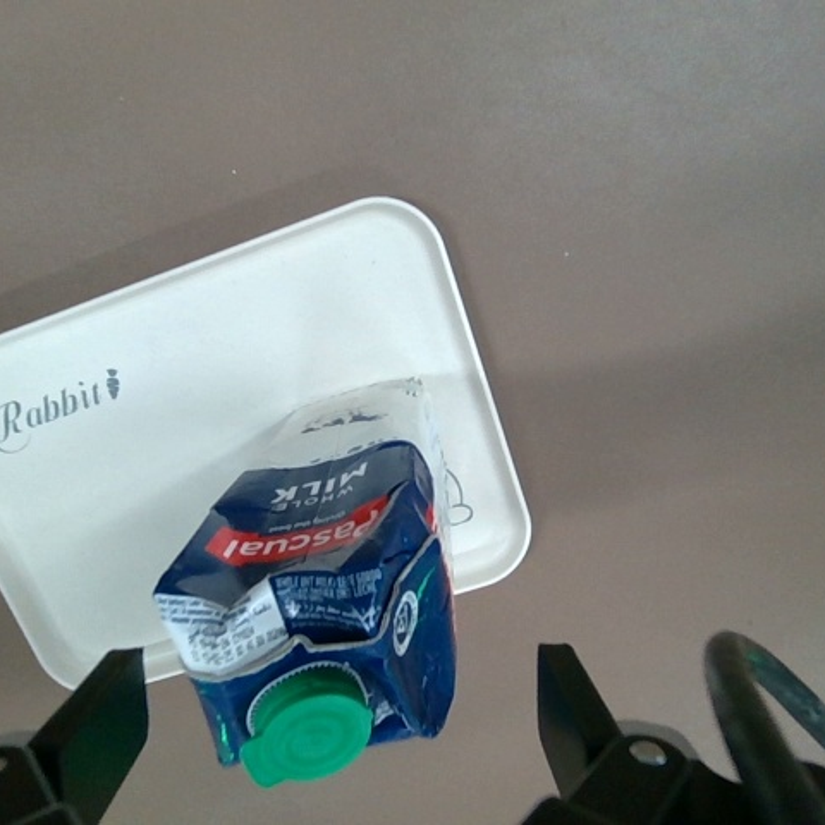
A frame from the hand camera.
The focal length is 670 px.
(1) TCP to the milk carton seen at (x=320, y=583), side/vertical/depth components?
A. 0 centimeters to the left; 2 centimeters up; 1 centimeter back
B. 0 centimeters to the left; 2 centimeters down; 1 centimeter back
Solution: A. 0 centimeters to the left; 2 centimeters up; 1 centimeter back
